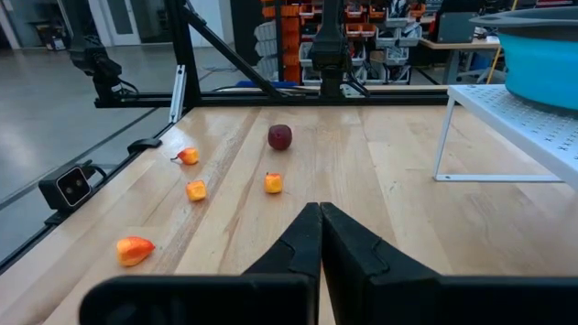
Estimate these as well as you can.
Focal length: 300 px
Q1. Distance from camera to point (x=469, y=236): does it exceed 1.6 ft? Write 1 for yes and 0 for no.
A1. 0

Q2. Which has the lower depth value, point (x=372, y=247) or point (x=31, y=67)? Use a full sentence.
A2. Looking at point (x=372, y=247) and point (x=31, y=67), what sits nearer the lens is point (x=372, y=247).

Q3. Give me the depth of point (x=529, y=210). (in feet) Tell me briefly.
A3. Point (x=529, y=210) has a depth from the camera of 1.2 ft.

